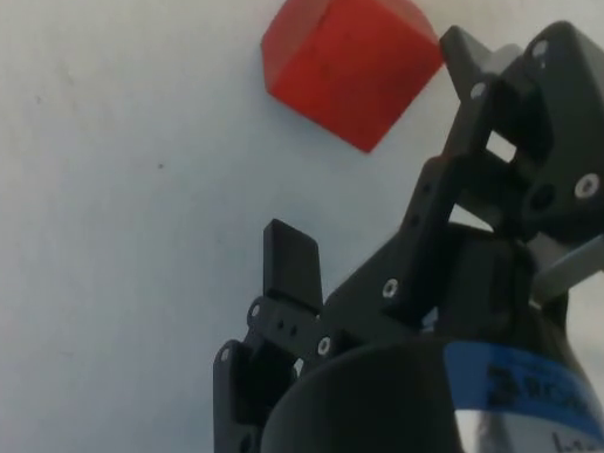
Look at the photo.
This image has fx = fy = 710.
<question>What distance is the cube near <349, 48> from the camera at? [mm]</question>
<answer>254 mm.</answer>
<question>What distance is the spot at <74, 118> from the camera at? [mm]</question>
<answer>316 mm.</answer>
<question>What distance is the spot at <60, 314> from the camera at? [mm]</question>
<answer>383 mm.</answer>
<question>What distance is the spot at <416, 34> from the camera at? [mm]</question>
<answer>255 mm.</answer>
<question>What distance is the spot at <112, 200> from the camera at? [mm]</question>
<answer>343 mm.</answer>
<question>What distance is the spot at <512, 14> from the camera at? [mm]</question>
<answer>306 mm.</answer>
